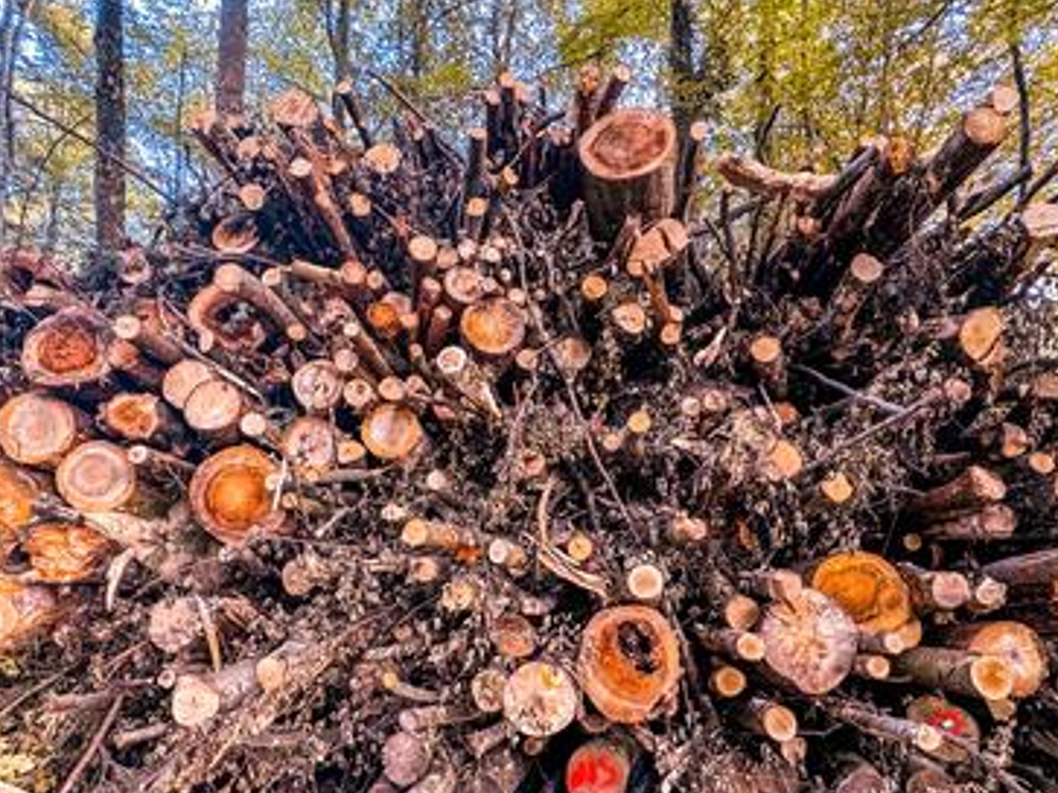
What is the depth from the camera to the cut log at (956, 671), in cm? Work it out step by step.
Edge pixels: (897, 659), (1014, 685)
Actual size across the line of sight ≈ 30.8 cm
Size in pixels = sqrt((1014 - 897)^2 + (685 - 659)^2) = 120 px
Focal length ≈ 690 px
Distance from the camera = focal length * actual size / size in pixels = 690 * 30.8 / 120 = 177.1 cm
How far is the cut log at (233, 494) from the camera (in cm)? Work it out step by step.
Edge pixels: (234, 444), (234, 544)
Actual size across the line of sight ≈ 31.8 cm
Size in pixels = 544 - 444 = 100 px
Distance from the camera = focal length * actual size / size in pixels = 690 * 31.8 / 100 = 219.4 cm
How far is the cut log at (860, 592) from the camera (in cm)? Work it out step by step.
Edge pixels: (827, 556), (907, 623)
Actual size across the line of sight ≈ 29.9 cm
Size in pixels = sqrt((907 - 827)^2 + (623 - 556)^2) = 104 px
Distance from the camera = focal length * actual size / size in pixels = 690 * 29.9 / 104 = 198.4 cm
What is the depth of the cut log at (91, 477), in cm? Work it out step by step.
Edge pixels: (54, 476), (137, 476)
Actual size across the line of sight ≈ 26.4 cm
Size in pixels = 137 - 54 = 83 px
Distance from the camera = focal length * actual size / size in pixels = 690 * 26.4 / 83 = 219.5 cm
